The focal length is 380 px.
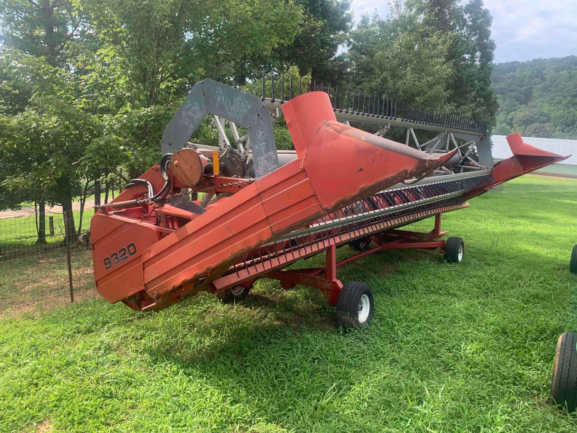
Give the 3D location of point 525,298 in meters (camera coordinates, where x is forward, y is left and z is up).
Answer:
(5.07, -3.18, -1.11)

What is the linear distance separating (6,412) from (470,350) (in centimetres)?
399

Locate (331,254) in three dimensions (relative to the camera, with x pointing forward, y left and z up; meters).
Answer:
(4.23, -0.48, -0.42)

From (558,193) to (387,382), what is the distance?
836 inches

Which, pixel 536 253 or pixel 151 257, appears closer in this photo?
pixel 151 257

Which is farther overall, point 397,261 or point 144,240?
point 397,261

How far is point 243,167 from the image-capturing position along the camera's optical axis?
3682 mm

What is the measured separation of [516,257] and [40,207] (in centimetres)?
958

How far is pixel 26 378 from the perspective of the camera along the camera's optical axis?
10.8 feet

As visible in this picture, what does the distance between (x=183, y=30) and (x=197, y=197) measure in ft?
13.8

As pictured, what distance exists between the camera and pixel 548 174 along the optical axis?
67.4 ft

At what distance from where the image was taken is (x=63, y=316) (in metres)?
4.67

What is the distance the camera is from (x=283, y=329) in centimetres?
416

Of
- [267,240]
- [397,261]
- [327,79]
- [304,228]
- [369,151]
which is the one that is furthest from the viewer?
[327,79]

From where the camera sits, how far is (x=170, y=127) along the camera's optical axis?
11.0 ft

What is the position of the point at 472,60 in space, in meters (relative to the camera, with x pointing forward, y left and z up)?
(19.89, -9.74, 8.25)

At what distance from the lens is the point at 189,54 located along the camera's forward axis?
739 centimetres

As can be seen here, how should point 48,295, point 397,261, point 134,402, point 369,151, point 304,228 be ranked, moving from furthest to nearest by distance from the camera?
point 397,261 → point 48,295 → point 304,228 → point 134,402 → point 369,151

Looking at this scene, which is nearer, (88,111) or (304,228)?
(304,228)

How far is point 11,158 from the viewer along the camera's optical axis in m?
7.41

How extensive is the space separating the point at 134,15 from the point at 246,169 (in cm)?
422

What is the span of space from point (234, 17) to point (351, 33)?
42.6 ft

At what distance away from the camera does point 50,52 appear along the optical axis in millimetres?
9641
